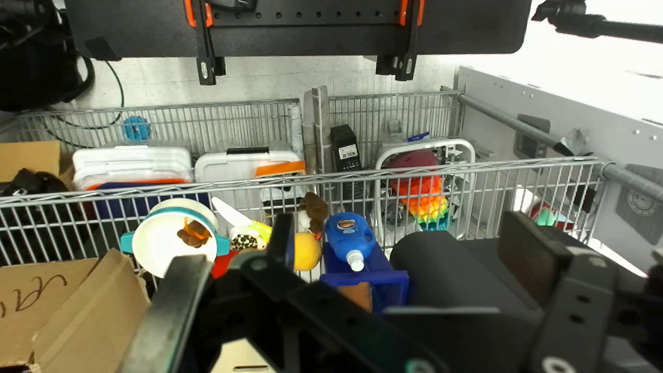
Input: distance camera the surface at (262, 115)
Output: 1.194 m
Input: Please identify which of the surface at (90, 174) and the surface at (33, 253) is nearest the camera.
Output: the surface at (33, 253)
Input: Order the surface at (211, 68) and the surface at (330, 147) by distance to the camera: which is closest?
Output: the surface at (211, 68)
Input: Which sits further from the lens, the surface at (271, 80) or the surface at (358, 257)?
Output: the surface at (271, 80)
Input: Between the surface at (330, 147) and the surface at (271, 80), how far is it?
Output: 0.312 m
